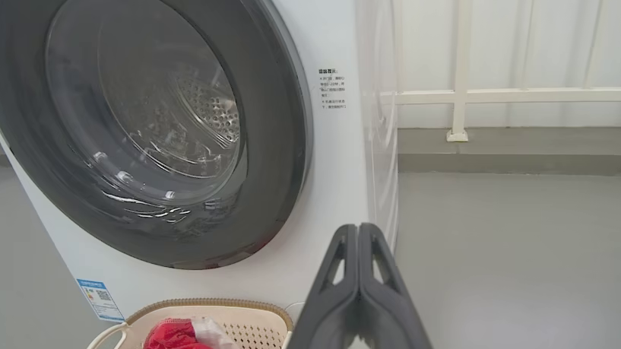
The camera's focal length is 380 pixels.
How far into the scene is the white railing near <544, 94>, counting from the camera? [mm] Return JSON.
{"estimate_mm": 1124}
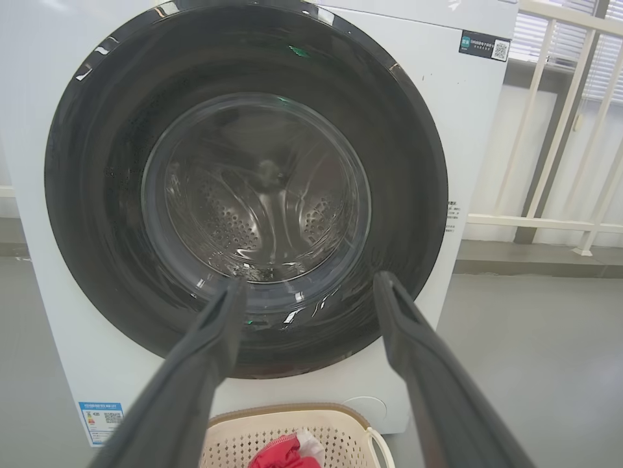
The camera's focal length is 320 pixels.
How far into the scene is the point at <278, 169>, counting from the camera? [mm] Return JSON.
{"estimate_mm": 432}
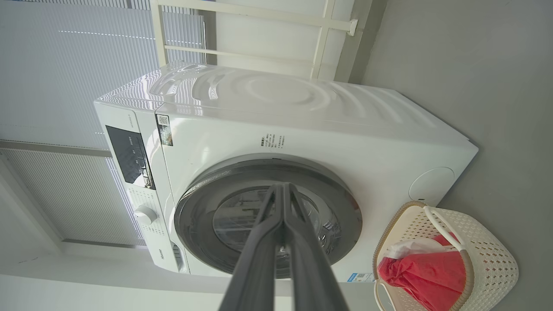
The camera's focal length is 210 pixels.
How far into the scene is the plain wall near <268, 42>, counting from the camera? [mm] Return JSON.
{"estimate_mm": 1168}
